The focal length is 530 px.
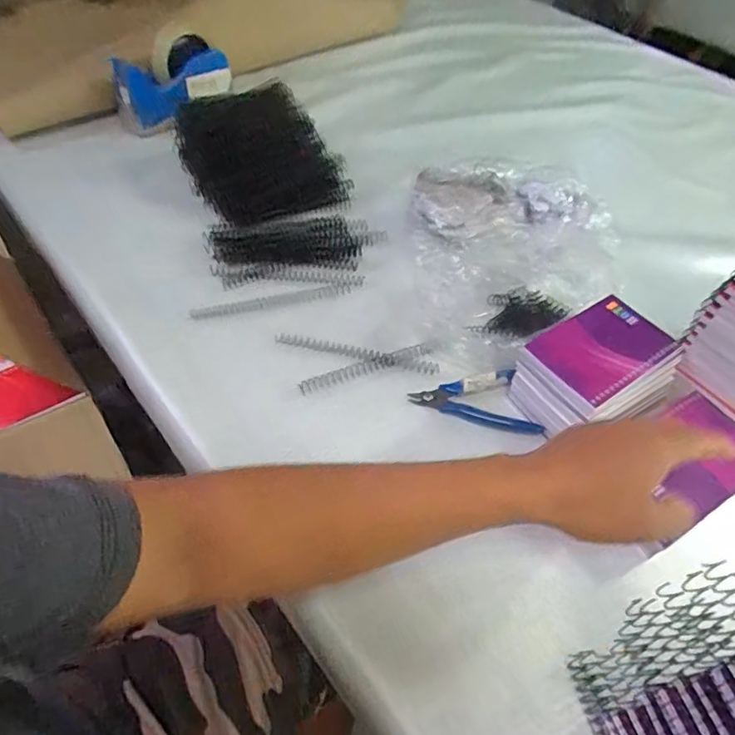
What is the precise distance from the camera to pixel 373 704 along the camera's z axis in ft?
1.128

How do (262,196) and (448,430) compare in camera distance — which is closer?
(448,430)

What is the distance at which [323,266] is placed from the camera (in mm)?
590

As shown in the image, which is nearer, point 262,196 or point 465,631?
point 465,631

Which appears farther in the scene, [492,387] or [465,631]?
[492,387]

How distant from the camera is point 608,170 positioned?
36.64 inches

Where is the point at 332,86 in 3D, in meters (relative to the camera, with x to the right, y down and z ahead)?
(-0.057, -0.455, 0.862)

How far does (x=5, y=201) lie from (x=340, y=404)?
59.2 centimetres

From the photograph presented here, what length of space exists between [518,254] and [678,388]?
0.661ft

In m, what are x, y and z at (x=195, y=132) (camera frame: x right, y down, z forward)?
(-0.217, -0.296, 0.673)

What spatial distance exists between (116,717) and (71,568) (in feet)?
0.750

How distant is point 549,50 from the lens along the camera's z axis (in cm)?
100.3

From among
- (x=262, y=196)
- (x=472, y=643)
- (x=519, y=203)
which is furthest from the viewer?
(x=262, y=196)

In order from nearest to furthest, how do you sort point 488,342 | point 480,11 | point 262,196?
point 488,342, point 262,196, point 480,11

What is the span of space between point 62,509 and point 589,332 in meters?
0.427

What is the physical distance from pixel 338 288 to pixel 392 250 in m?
0.084

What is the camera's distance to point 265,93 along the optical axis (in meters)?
0.669

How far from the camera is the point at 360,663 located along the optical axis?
35.6cm

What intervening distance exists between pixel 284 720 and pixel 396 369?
32.4cm

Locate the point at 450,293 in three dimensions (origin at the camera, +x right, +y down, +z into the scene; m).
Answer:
(0.080, -0.072, 0.516)

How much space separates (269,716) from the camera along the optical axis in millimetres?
458

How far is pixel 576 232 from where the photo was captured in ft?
1.851

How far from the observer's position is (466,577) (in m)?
0.386
